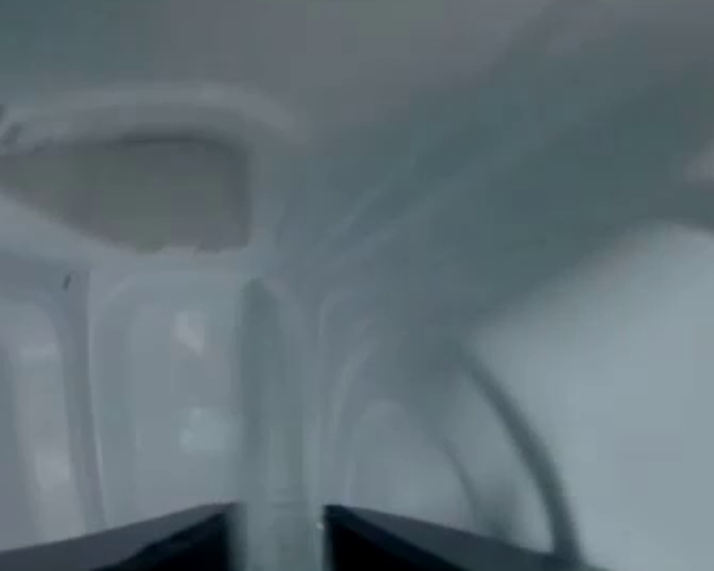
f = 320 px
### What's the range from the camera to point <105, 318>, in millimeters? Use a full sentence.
The distance between the lens and point <105, 318> is 210 millimeters.

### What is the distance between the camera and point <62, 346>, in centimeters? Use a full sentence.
Looking through the camera, point <62, 346> is about 16.6 centimeters away.

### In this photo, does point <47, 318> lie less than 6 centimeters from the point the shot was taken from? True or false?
false

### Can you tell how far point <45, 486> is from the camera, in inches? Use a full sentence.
The range from the camera to point <45, 486> is 4.7 inches.

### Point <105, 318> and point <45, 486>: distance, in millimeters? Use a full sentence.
A string stretched from point <105, 318> to point <45, 486> would measure 140 millimeters.

